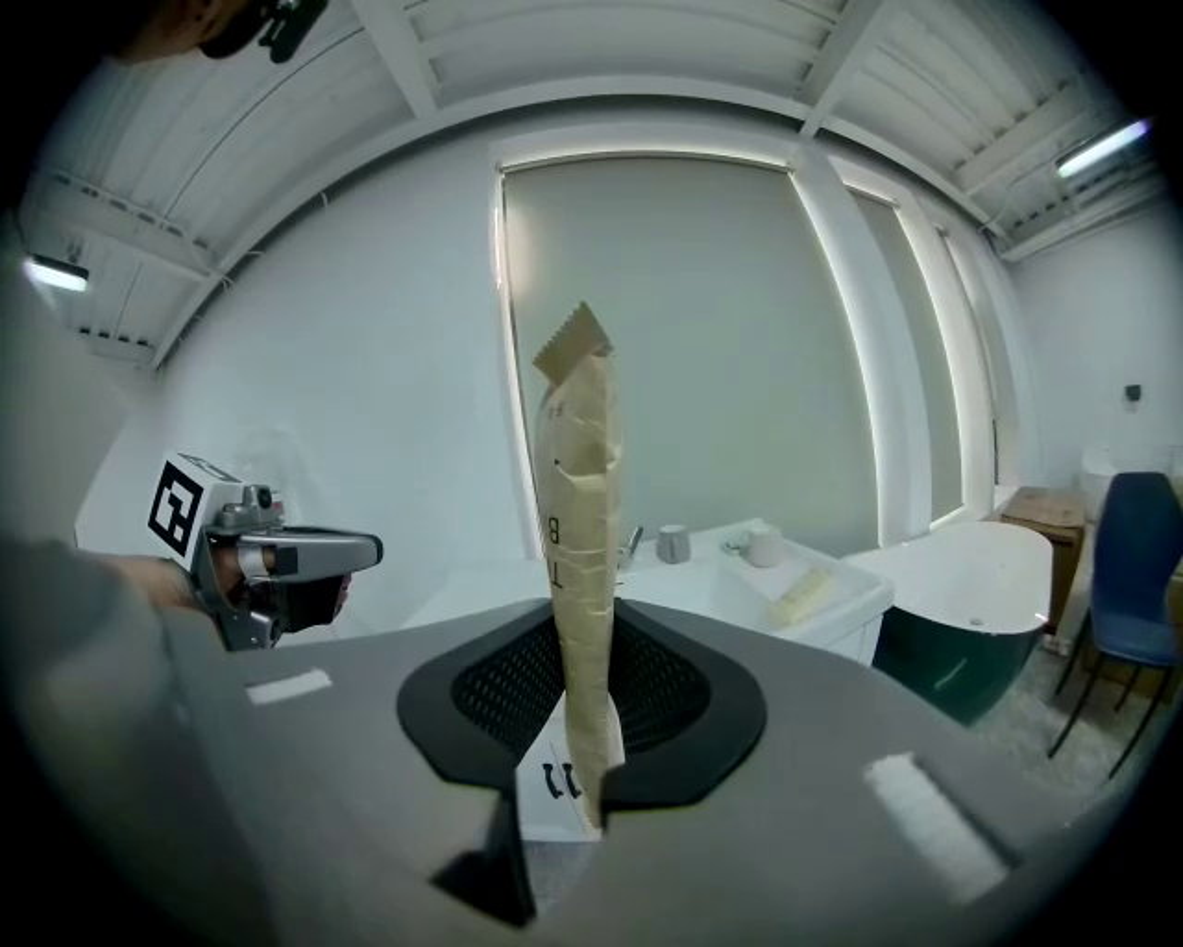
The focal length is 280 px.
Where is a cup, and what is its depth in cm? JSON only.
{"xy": [673, 542], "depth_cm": 71.5}
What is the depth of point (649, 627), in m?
0.076
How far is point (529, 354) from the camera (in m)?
0.957
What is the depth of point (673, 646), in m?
0.066
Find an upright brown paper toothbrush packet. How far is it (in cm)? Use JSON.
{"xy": [577, 555], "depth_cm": 7.7}
